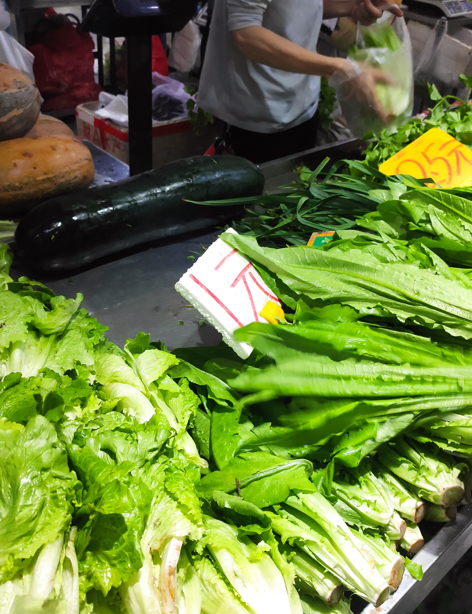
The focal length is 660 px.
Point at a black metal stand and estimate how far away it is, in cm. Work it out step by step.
Position in the image: (140, 103)
Edges: (138, 35), (141, 172)
Size in pixels = √((141 − 138)² + (172 − 35)²) = 137 px
Actual size ≈ 33.5 cm
Distance from the camera = focal length × actual size / size in pixels = 660 × 33.5 / 137 = 161.4 cm
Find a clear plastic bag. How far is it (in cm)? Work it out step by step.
Position in the image: (390, 67)
Edges: (369, 130), (391, 15)
Size in pixels = √((391 − 369)² + (130 − 15)²) = 117 px
Actual size ≈ 31.5 cm
Distance from the camera = focal length × actual size / size in pixels = 660 × 31.5 / 117 = 177.7 cm
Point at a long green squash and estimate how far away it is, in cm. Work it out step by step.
Position in the image: (135, 211)
Edges: (17, 246), (260, 172)
Size in pixels = √((260 − 17)² + (246 − 172)²) = 254 px
Actual size ≈ 56.9 cm
Distance from the camera = focal length × actual size / size in pixels = 660 × 56.9 / 254 = 147.9 cm
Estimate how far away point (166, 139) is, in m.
2.238
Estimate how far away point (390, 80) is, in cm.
174.5
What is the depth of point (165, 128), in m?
2.209
